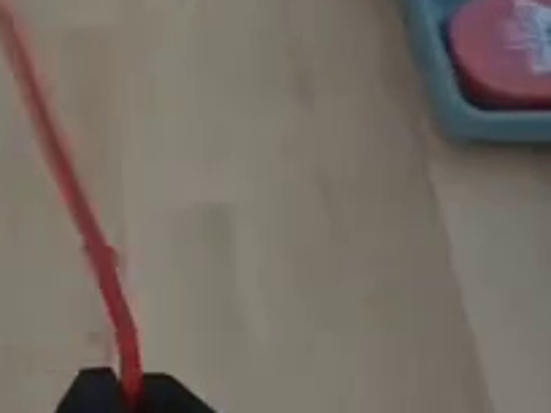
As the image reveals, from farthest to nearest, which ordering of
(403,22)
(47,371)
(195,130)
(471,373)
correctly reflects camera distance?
(403,22) → (195,130) → (471,373) → (47,371)

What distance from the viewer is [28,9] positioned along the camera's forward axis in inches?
16.00

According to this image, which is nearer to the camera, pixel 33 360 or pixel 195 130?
pixel 33 360

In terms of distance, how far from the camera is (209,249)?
355mm

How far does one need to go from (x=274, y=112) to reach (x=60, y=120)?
94 millimetres

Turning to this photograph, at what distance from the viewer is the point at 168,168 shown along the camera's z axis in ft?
1.222

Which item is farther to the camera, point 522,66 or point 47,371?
point 522,66

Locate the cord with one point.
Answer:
(71, 182)

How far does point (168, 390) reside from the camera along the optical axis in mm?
99

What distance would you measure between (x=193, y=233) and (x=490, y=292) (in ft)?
0.384

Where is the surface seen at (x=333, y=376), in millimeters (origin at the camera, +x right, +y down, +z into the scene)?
(20, 64, 337)

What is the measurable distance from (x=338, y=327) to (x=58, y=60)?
0.172 meters

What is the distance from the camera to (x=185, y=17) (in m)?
0.418

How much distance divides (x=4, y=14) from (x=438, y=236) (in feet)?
0.716

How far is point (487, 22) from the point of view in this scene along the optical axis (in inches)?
16.02

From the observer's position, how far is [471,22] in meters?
0.406

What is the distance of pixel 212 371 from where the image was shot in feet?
1.076

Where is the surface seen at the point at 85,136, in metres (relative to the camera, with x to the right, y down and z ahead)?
(-0.082, -0.031, 0.374)
